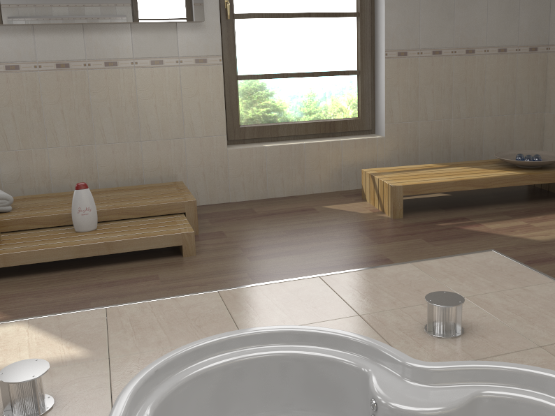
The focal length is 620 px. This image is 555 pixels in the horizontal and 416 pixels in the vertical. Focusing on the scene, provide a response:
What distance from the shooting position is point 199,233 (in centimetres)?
386

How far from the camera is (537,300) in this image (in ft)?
8.69

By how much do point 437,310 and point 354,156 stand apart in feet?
8.46

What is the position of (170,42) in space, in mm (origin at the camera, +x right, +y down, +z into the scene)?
(-729, -1132, 4236)

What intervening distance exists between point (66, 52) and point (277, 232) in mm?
1823

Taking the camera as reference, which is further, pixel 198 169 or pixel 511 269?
pixel 198 169

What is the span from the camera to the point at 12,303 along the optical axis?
2.88 m

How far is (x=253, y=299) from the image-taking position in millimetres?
2804

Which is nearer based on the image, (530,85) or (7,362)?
(7,362)

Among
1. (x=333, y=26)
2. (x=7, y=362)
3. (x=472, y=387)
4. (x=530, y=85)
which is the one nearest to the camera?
(x=472, y=387)

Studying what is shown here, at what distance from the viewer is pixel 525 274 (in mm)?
2946

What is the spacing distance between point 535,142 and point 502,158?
3.80ft

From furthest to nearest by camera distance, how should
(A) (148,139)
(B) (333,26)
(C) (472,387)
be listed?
(B) (333,26)
(A) (148,139)
(C) (472,387)

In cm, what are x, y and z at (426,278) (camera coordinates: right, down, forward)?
(71, 34, 296)

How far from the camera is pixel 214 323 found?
257 cm

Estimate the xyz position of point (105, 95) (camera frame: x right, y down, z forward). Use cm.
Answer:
(-116, -76, 420)

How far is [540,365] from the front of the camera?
2119 millimetres

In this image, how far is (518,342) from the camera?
2.29m

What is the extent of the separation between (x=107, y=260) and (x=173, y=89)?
1434mm

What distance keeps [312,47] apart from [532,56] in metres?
1.89

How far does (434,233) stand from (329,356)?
5.04 ft

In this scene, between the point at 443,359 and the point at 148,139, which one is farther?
the point at 148,139

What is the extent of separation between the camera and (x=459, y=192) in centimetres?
464
